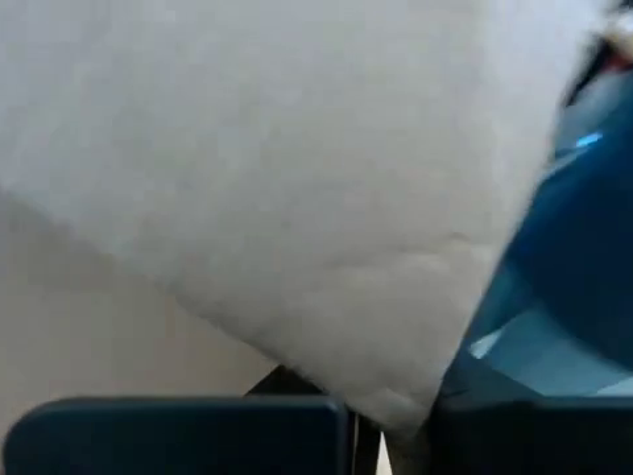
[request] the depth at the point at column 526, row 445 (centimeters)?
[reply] It's 3.6 centimeters away.
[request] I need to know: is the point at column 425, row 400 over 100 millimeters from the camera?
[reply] no
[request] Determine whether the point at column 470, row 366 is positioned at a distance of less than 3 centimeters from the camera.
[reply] no
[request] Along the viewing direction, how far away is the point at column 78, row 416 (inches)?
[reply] I'd say 1.4 inches.
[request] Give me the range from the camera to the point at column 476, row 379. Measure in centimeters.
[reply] The depth is 6.3 centimeters.
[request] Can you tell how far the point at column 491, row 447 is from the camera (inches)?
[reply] I'd estimate 1.7 inches.
